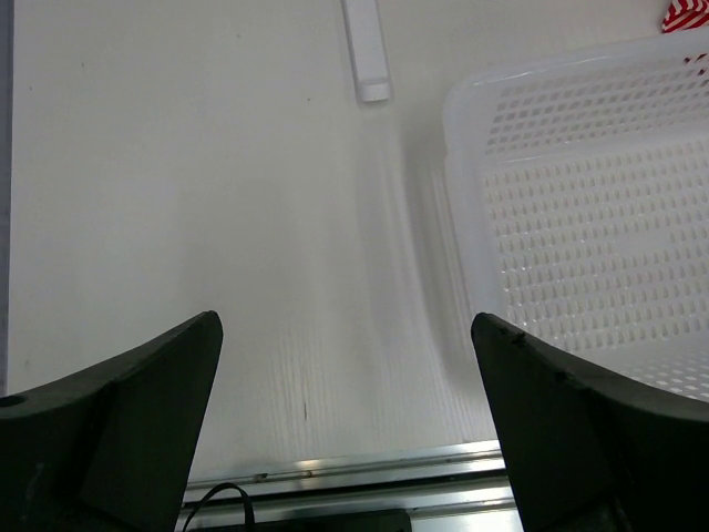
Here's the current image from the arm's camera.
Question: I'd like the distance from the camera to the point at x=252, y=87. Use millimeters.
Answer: 436 millimeters

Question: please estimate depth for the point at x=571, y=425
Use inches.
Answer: 3.4 inches

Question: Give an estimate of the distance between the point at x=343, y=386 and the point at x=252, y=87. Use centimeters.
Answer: 30.8 centimeters

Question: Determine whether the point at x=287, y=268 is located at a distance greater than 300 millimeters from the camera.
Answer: yes

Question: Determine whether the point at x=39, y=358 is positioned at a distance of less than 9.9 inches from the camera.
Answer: no

